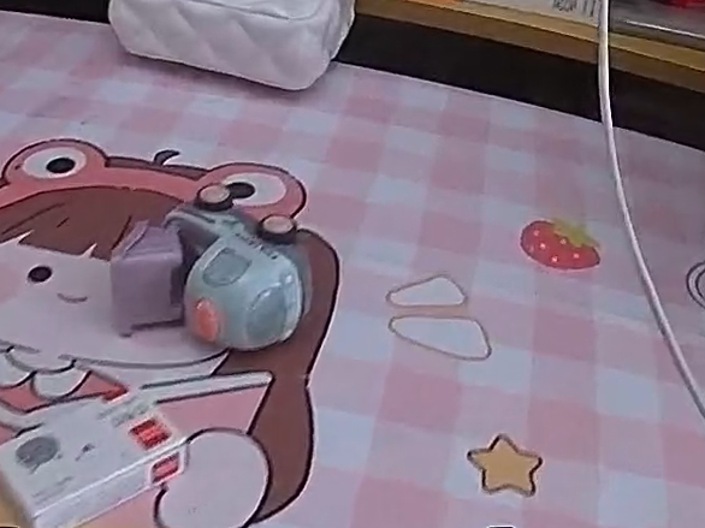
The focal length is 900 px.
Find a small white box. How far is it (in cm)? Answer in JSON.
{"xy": [89, 466], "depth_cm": 26.3}
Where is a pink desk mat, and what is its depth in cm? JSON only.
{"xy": [582, 132], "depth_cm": 47.2}
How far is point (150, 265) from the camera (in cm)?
31.2
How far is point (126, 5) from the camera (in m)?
0.467
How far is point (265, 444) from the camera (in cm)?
29.3
